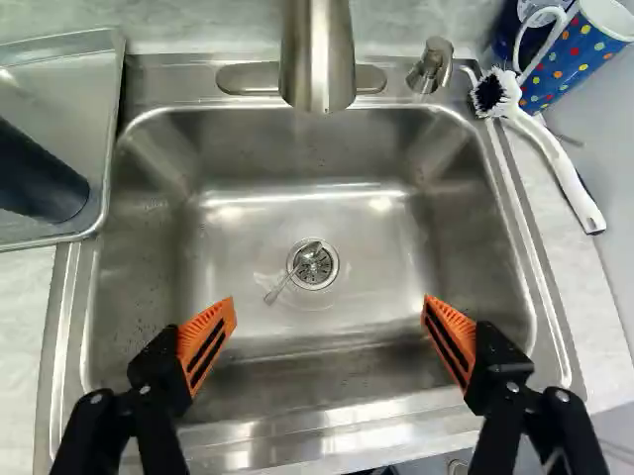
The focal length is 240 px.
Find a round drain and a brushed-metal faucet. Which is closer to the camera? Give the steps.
Round drain: pixel (317, 266), depth ≈ 52.5 cm
Brushed-metal faucet: pixel (317, 58), depth ≈ 13.7 cm
Comparison: 13.7 < 52.5
Closer: brushed-metal faucet
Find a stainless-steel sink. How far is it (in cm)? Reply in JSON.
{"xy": [229, 233], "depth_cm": 50.6}
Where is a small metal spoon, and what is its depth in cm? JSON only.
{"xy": [293, 272], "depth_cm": 51.5}
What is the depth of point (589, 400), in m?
0.29
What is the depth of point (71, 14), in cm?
29.9
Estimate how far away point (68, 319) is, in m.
0.26
